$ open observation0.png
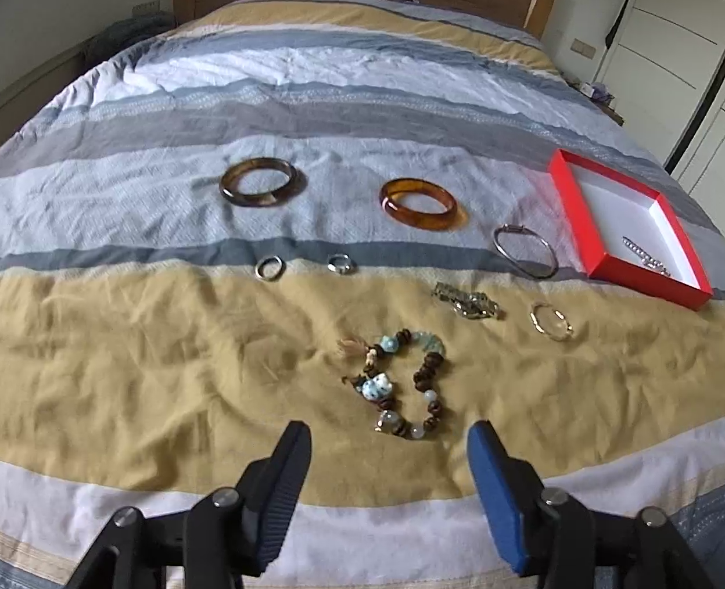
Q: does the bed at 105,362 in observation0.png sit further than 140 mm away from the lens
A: yes
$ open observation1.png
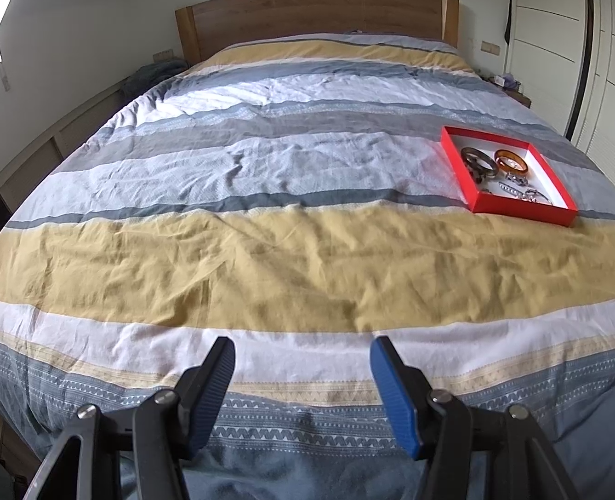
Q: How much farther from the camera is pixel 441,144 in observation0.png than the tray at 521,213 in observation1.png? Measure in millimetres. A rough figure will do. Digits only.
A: 102
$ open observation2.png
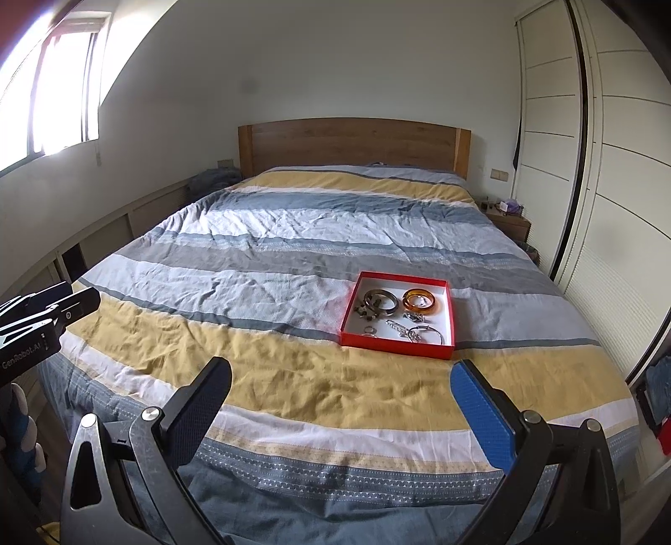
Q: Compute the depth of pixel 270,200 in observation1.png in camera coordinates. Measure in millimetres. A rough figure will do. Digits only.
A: 363
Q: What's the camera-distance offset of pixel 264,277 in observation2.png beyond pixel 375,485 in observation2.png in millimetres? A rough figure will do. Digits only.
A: 392
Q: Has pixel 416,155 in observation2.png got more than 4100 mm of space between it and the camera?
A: no
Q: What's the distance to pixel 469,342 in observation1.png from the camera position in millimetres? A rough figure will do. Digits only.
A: 211
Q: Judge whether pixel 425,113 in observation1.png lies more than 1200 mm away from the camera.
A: no
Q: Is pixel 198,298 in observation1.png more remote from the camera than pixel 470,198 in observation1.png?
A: no
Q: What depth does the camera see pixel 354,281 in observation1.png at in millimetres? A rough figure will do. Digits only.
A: 266
